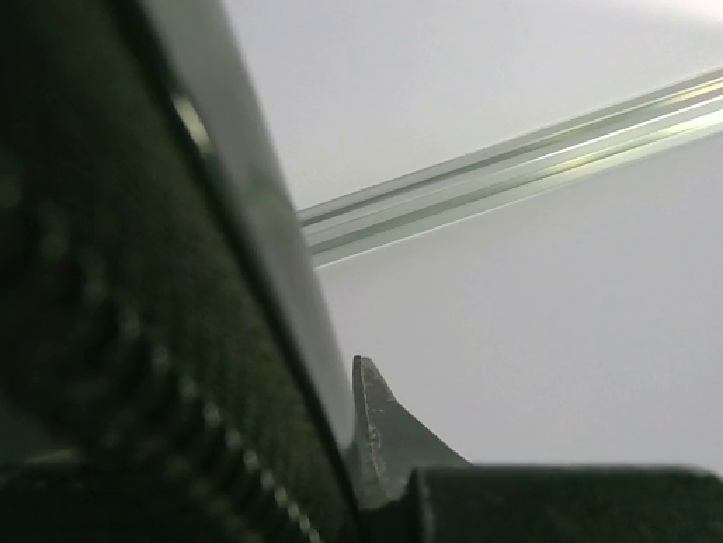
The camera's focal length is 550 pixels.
The distance between the lens and the surface at (x=315, y=208) is 40 cm.
For the surface at (x=375, y=13) versus the surface at (x=674, y=54), closer to the camera is the surface at (x=375, y=13).
The depth at the surface at (x=569, y=79) is 38 cm.
